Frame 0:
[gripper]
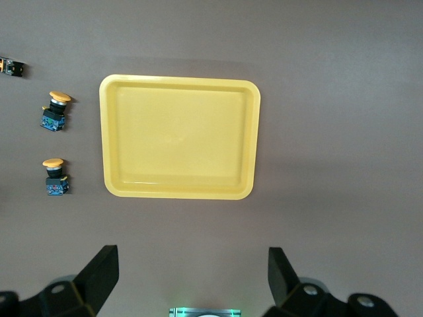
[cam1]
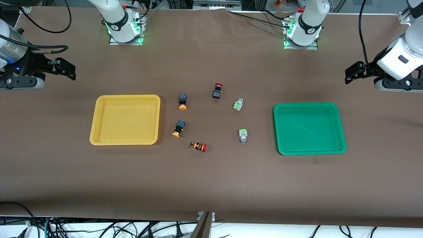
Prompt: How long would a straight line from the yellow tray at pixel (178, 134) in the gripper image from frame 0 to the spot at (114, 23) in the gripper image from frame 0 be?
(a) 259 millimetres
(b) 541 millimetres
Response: a

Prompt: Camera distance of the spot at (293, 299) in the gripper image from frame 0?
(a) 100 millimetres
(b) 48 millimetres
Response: a

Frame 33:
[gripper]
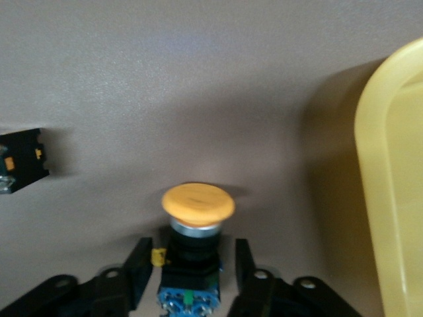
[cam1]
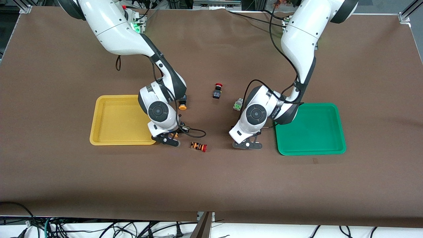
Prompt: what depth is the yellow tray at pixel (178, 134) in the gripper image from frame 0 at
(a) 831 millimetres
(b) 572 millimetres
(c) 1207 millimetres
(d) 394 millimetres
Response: b

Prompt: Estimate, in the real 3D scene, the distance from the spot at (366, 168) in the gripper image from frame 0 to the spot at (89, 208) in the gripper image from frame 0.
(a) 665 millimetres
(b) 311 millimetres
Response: a

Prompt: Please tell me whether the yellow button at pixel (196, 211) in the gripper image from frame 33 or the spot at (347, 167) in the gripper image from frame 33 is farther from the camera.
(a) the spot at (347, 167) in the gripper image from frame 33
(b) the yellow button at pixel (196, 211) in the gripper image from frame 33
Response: a

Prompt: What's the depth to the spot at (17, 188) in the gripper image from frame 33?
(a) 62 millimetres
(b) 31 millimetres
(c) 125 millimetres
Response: c

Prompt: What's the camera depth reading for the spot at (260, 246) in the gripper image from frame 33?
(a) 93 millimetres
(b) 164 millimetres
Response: b

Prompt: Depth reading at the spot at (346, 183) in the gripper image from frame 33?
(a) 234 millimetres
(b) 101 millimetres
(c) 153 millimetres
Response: c

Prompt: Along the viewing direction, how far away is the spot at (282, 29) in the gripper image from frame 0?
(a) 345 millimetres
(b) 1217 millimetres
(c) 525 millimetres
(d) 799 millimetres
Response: c

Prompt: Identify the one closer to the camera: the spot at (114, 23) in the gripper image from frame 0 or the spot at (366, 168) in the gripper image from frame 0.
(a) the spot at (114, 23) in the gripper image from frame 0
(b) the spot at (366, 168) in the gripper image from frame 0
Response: a

